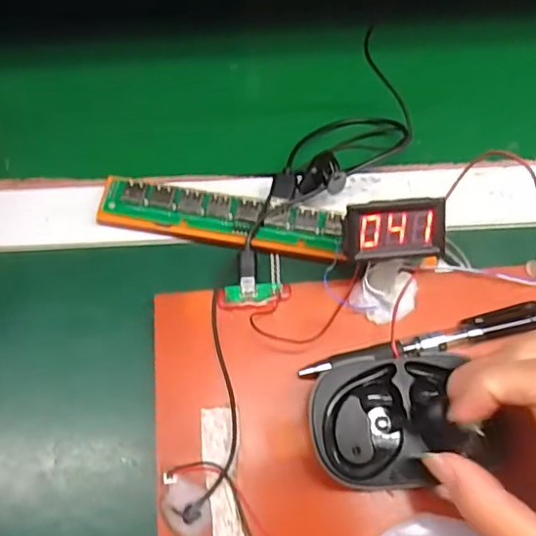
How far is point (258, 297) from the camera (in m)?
0.309
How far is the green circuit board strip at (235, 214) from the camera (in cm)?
32.7
